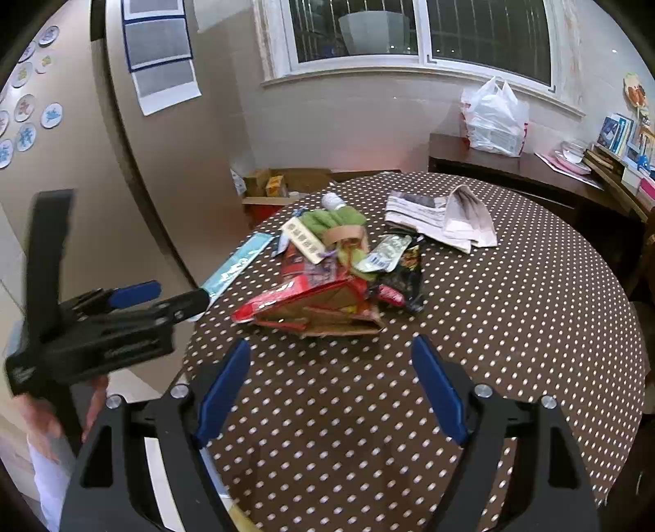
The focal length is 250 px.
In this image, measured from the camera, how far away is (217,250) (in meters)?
1.057

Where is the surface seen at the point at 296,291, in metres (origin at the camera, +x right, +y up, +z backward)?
(-0.028, -0.015, -0.219)

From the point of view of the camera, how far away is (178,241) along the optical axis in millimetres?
830

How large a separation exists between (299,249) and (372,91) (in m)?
1.066

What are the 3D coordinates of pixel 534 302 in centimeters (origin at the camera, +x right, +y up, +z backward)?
(21.8, -3.0, -20.0)

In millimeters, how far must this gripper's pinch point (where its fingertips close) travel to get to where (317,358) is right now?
73

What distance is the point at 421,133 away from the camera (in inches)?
38.36

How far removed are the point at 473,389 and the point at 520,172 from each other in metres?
0.880

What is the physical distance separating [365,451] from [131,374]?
134.4 centimetres

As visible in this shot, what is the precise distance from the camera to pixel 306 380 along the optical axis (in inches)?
7.14

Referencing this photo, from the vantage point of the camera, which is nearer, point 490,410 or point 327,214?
point 490,410

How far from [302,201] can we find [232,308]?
22.2 cm

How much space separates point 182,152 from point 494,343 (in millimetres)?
1023

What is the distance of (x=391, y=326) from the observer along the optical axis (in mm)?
209

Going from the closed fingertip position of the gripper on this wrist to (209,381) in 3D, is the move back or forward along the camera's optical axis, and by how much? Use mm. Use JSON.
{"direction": "back", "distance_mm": 52}

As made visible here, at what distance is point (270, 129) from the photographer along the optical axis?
121.6 cm

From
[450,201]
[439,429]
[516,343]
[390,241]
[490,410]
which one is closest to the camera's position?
[490,410]

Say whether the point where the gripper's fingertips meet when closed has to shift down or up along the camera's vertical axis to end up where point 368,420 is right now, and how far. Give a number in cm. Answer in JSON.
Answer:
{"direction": "down", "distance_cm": 6.6}

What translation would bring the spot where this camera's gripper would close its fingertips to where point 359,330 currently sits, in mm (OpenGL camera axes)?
(21, -5, -54)

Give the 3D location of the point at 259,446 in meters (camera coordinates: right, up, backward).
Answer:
(-0.050, -0.122, -0.144)

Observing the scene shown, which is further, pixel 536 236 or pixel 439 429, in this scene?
pixel 536 236

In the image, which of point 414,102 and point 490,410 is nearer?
point 490,410

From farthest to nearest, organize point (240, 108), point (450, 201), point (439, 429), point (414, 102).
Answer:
1. point (240, 108)
2. point (414, 102)
3. point (450, 201)
4. point (439, 429)

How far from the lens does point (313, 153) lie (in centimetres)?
124.8

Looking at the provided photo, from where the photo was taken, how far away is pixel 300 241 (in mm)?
262

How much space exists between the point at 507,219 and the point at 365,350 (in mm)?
300

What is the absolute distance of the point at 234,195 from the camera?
109.9cm
